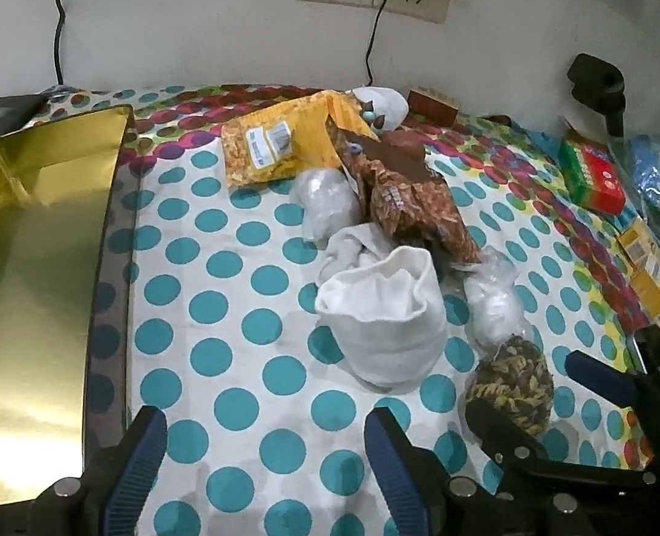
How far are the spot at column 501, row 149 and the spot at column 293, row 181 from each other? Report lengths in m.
0.276 meters.
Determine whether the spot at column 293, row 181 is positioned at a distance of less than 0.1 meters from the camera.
No.
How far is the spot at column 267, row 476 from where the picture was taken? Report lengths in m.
0.167 meters.
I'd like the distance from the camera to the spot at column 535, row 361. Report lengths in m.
0.180 meters.
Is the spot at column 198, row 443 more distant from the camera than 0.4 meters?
No.
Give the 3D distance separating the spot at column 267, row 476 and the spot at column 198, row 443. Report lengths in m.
0.040 meters.
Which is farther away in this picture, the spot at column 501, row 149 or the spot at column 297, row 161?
The spot at column 501, row 149.
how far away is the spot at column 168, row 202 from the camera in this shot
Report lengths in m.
0.274 meters.
